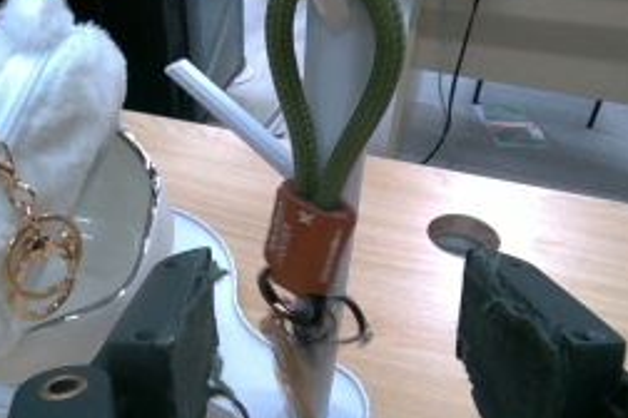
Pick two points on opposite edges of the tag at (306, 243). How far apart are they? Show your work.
Physical span ≈ 2.4 cm
Endpoints: (270, 229), (339, 257)
Span in the image = √((339 − 270)² + (257 − 229)²) = 74 px
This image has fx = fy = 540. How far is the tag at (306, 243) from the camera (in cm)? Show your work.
Distance from the camera = focal length × physical span ÷ span in the image = 540 × 2.4 ÷ 74 = 17.5 cm
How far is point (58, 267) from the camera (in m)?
0.197
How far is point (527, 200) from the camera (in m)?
0.413
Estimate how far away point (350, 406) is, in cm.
25.1
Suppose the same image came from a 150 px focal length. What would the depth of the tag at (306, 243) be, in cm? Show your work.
Distance from the camera = focal length × physical span ÷ span in the image = 150 × 2.4 ÷ 74 = 4.9 cm
